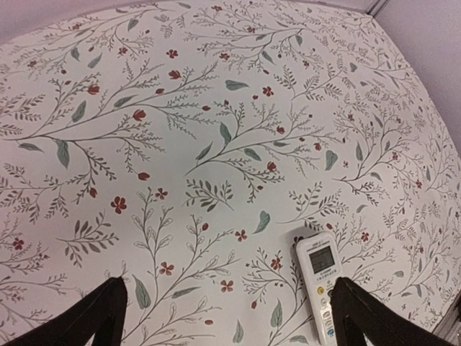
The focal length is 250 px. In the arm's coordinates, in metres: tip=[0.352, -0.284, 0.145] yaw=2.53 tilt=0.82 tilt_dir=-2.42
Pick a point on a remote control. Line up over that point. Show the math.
Remote control: at (318, 251)
Where the gripper would land: (193, 273)
Gap right in the picture ~ 0.127 m
Gap up in the picture ~ 0.018 m
Picture right, in the arm's axes = (cos(yaw), sin(yaw)) = (cos(2.53), sin(2.53)) = (-0.819, 0.574)
Picture up, in the arm's axes = (-sin(yaw), cos(yaw)) = (-0.574, -0.819)
Move = gap right * picture right + gap up * picture up = 0.127 * (-0.819, 0.574) + 0.018 * (-0.574, -0.819) = (-0.114, 0.058) m
Goal = tip + move = (0.352, -0.284) + (-0.114, 0.058) = (0.238, -0.226) m
Length of the move = sqrt((-0.114)**2 + 0.058**2) = 0.128 m
Lined up before moving (within 0.02 m)? 0.128 >= 0.02, so no
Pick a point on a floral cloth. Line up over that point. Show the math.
Floral cloth: at (181, 138)
Where the gripper would land: (193, 273)
Gap right in the picture ~ -0.019 m
Gap up in the picture ~ 0.143 m
Picture right, in the arm's axes = (cos(yaw), sin(yaw)) = (cos(2.53), sin(2.53)) = (-0.819, 0.574)
Picture up, in the arm's axes = (-sin(yaw), cos(yaw)) = (-0.574, -0.819)
Move = gap right * picture right + gap up * picture up = -0.019 * (-0.819, 0.574) + 0.143 * (-0.574, -0.819) = (-0.067, -0.128) m
Goal = tip + move = (0.352, -0.284) + (-0.067, -0.128) = (0.285, -0.412) m
Length of the move = sqrt((-0.067)**2 + (-0.128)**2) = 0.144 m
Lined up before moving (within 0.02 m)? 0.144 >= 0.02, so no
